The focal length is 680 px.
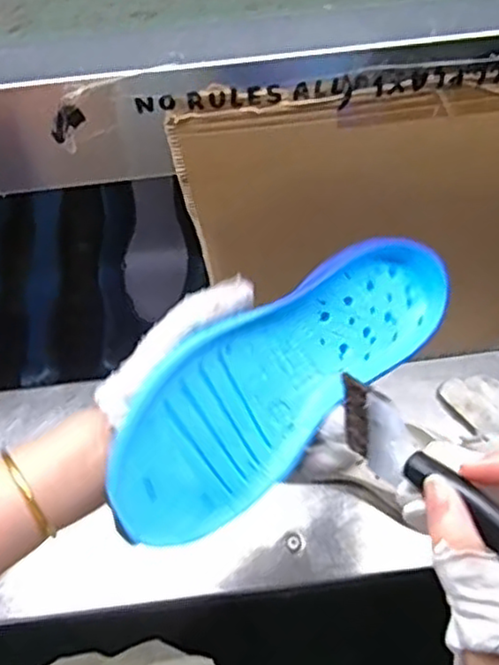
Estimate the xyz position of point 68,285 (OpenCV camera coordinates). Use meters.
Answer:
(-0.267, -0.071, 1.006)

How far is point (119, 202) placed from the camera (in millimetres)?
892

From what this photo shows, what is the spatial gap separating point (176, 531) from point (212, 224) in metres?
0.239

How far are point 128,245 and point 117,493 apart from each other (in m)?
0.552

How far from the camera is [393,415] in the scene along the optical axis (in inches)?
13.08

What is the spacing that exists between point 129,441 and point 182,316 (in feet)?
0.280

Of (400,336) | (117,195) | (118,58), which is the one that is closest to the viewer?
(118,58)

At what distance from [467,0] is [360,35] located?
7.7cm

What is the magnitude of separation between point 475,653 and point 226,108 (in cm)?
32.6

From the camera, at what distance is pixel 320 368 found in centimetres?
42.9

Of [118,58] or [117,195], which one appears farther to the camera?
[117,195]

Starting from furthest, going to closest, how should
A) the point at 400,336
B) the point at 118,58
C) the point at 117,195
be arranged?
the point at 117,195, the point at 400,336, the point at 118,58

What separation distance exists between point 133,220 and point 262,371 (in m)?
0.511

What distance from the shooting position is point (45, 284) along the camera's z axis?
88.0 centimetres

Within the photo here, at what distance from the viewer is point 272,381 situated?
416 mm

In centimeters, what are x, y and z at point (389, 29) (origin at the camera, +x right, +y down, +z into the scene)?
(8.7, -18.8, 40.6)

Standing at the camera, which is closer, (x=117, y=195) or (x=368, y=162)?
(x=368, y=162)

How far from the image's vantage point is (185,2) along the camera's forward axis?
0.434 meters

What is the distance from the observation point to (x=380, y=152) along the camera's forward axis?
0.464 metres

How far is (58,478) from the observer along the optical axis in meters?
0.407

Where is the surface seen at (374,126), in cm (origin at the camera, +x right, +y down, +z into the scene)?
(8.4, -13.9, 44.5)

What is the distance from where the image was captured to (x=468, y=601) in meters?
0.278
